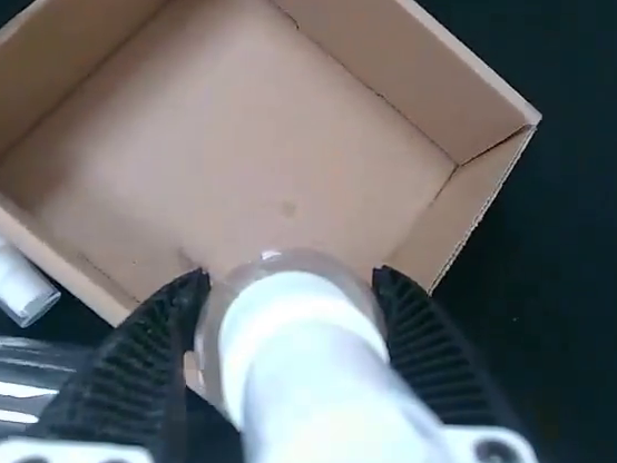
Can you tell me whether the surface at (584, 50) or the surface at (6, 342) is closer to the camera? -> The surface at (6, 342)
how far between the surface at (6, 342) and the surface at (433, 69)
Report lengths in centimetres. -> 19 cm
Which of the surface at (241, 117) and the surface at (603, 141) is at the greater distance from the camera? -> The surface at (603, 141)
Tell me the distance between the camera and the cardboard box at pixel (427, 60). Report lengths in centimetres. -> 19 cm
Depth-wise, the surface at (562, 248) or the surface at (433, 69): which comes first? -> The surface at (433, 69)
